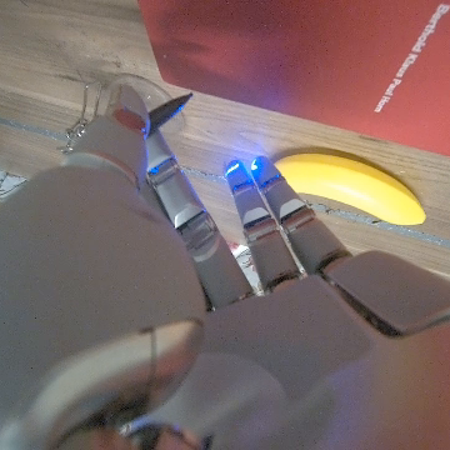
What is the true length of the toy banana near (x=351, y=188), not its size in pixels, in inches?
Approximately 5.5 in.
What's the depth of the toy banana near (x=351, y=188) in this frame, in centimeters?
The camera is 24.8 cm from the toy banana near (x=351, y=188).
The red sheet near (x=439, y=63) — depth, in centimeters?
It's roughly 12.5 cm from the lens.
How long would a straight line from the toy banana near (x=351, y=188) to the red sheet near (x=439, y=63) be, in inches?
About 5.1 in.
